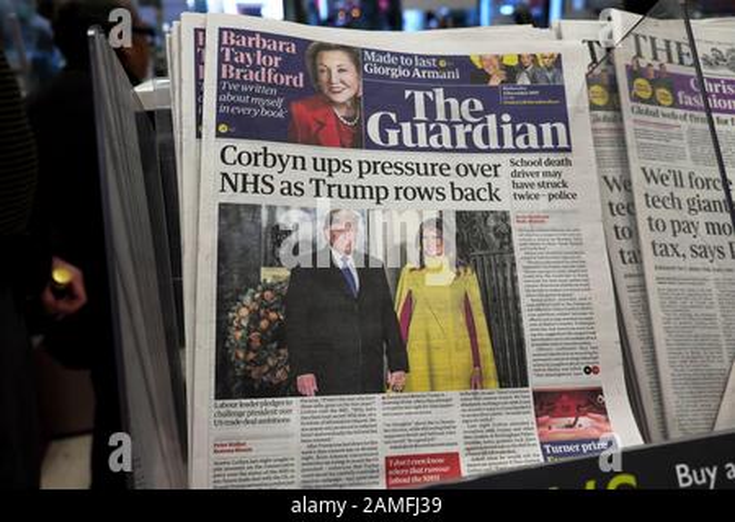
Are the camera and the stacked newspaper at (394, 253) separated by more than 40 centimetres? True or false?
True
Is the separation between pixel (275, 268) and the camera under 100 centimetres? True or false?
True
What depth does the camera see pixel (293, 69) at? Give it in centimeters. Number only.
68.1
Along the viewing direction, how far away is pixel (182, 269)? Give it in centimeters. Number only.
64.4
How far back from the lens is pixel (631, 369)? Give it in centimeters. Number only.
68.6
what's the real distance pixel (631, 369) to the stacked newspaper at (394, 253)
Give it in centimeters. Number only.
20.9
